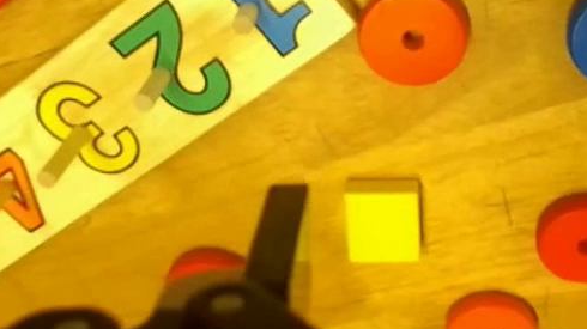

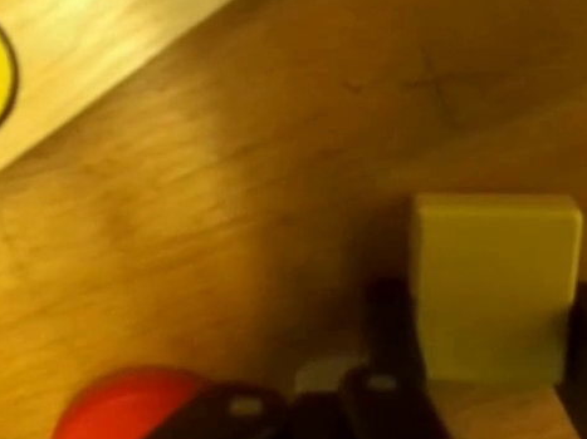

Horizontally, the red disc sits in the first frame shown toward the right.
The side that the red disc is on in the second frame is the left.
